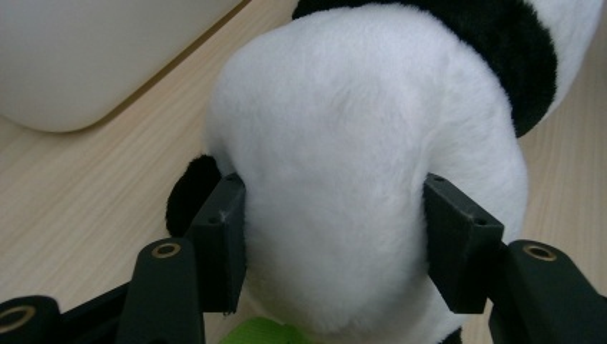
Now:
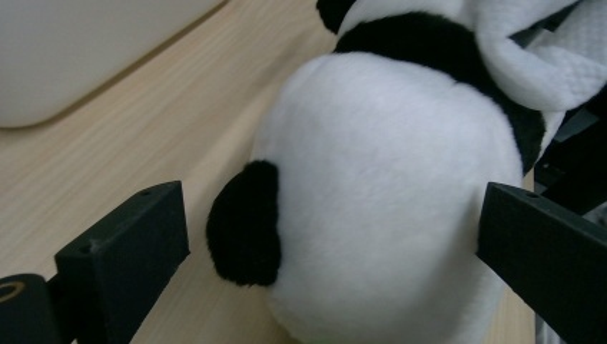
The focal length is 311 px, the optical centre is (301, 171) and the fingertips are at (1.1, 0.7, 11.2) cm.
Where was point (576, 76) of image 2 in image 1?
out of view
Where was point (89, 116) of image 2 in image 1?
[134, 117]
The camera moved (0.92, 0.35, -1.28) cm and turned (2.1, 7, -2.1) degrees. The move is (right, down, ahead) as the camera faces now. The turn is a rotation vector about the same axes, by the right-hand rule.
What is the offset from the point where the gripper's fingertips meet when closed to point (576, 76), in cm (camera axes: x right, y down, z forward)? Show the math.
In image 1: out of view, so can't triangulate
Estimated depth ~ 13.0 cm
Right of the camera = (x - centre x) * depth / focal length = (576 - 301) * 13.0 / 311 = 11.5 cm
Down from the camera = (y - centre y) * depth / focal length = (76 - 171) * 13.0 / 311 = -4.0 cm
From the fingertips = (right, down, depth) - fingertips = (11.5, -4.0, 13.0) - (1.1, 0.7, 11.2) = (10.4, -4.7, 1.8) cm
Would the fingertips close on that exact spot? no
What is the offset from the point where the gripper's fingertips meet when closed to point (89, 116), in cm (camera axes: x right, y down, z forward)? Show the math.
In image 1: (134, 117)
Lens distortion: small
Corrected for the turn = (134, 117) rotated by (-2.1, -7, 2.1) degrees = (85, 118)
Parallax in x = 85 - 89 = -4 px, too small to triangulate
Estimated depth ~ 20.1 cm
Right of the camera ~ -13.9 cm
Down from the camera ~ -3.6 cm
From the fingertips = (right, down, depth) - fingertips = (-13.9, -3.6, 20.1) - (1.1, 0.7, 11.2) = (-15.0, -4.3, 8.9) cm
Would the fingertips close on that exact spot? no
